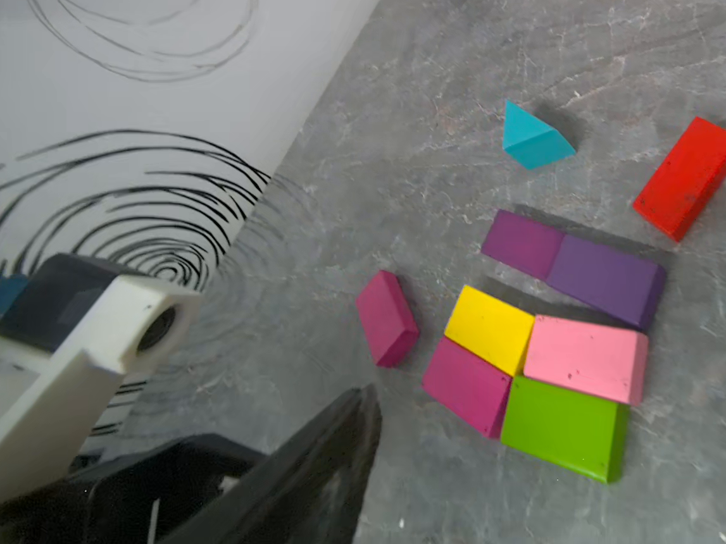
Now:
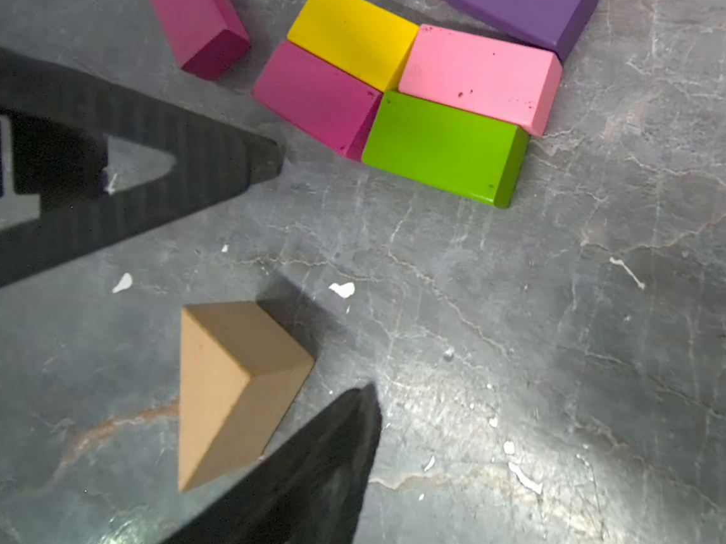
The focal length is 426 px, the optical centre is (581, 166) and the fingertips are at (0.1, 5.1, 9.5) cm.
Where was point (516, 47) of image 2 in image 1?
[608, 329]
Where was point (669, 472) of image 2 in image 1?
out of view
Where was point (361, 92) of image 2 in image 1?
[497, 377]
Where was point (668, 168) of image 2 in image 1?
out of view
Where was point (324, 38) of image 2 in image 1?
[468, 332]
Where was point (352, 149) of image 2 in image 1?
[493, 431]
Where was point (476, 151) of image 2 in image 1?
[586, 428]
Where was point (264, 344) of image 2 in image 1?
out of view
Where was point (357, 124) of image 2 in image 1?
[495, 408]
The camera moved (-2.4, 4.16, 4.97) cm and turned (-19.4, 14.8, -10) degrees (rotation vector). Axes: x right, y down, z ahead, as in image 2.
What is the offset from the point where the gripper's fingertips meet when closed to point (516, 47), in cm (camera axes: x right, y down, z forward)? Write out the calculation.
Match in image 1: (608, 329)
Lens distortion: small, but non-square pixels can throw off triangulation
Estimated depth: about 16.6 cm
Right of the camera: about -2.5 cm
Down from the camera: about -4.3 cm
From the fingertips = (right, down, depth) - fingertips = (-2.5, -4.3, 16.6) - (0.1, 5.1, 9.5) = (-2.6, -9.4, 7.1) cm
Between the fingers? no
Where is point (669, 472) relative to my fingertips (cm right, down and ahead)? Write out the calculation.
Match in image 1: out of view, so can't triangulate
Estimated depth: about 13.7 cm
Right of the camera: about 2.8 cm
Down from the camera: about 9.2 cm
From the fingertips = (right, down, depth) - fingertips = (2.8, 9.2, 13.7) - (0.1, 5.1, 9.5) = (2.7, 4.1, 4.2) cm
Between the fingers? no
